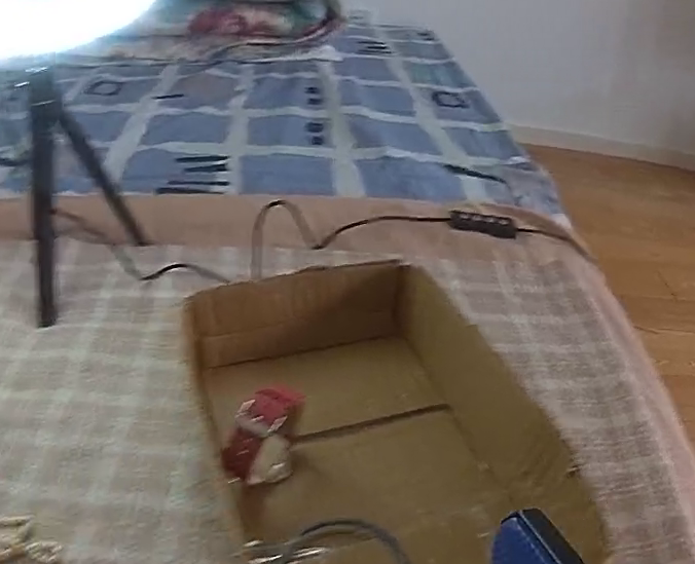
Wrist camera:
Question: Please report the distance between the lens and the red watch near column 262, row 428. Round it. Use a full sentence.
Answer: From the viewpoint of this photo, the red watch near column 262, row 428 is 13 inches away.

Question: What's the z-distance of the point at column 418, row 298 from the camera? Round it. Use a full sentence.
Answer: The camera sees the point at column 418, row 298 at a depth of 17 inches.

Question: How far does the cardboard box near column 509, row 387 lie from the point of view of this shot? Round it. Use a full sentence.
Answer: The camera depth at the cardboard box near column 509, row 387 is 14 inches.

Question: For this photo, is the point at column 463, row 305 or the black tripod near column 41, row 221 closer to the camera? Use a full sentence.
Answer: Between the point at column 463, row 305 and the black tripod near column 41, row 221, the lens is nearest to the black tripod near column 41, row 221.

Question: Report the depth value at the point at column 412, row 320. Round it. Use a full sentence.
Answer: Seen from the camera, the point at column 412, row 320 lies at a depth of 18 inches.

Question: How much more depth does the point at column 122, row 49 have than the point at column 401, row 424? Round it. Use a full sentence.
Answer: Compared with the point at column 401, row 424, the point at column 122, row 49 is farther from the lens by 28 inches.

Question: What's the z-distance of the point at column 475, row 399 from the camera? Round it. Use a full sentence.
Answer: From the viewpoint of this photo, the point at column 475, row 399 is 15 inches away.

Question: The point at column 293, row 165 — depth? Round it. Use a full sentence.
Answer: The point at column 293, row 165 has a depth from the camera of 30 inches.

